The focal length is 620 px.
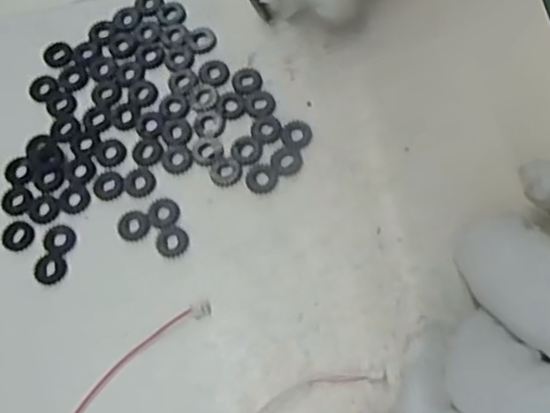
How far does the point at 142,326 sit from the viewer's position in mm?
199

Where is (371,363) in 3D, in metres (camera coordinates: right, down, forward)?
(0.029, 0.047, 0.182)

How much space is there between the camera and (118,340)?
0.198m

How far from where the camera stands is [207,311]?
0.197 meters

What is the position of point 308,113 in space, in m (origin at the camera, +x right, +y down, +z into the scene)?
(0.012, -0.032, 0.217)

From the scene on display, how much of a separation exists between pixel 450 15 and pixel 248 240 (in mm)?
110

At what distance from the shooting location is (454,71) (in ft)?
0.699

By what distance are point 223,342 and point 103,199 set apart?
65mm

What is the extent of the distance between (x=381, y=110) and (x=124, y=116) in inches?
3.57

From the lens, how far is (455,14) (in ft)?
0.732

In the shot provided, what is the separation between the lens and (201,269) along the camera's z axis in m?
0.203

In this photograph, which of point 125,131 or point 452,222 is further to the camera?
point 125,131

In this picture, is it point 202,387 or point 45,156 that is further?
point 45,156

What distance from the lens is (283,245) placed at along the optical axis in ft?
0.661

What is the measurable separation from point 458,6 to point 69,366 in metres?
0.182

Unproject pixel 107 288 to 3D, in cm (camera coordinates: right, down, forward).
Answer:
(-5.4, 2.7, 20.5)

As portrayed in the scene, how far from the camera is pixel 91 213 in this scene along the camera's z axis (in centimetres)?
21.6

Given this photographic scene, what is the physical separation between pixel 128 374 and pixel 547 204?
0.133m

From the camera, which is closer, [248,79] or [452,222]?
[452,222]

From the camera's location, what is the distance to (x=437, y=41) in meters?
0.218
